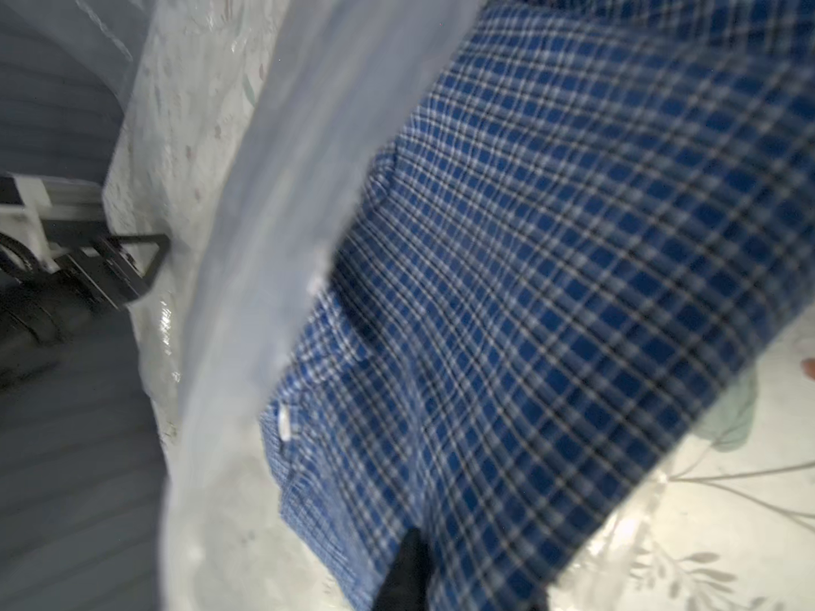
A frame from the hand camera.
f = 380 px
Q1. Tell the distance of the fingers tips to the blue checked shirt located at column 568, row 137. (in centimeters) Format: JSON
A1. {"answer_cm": 10.1}

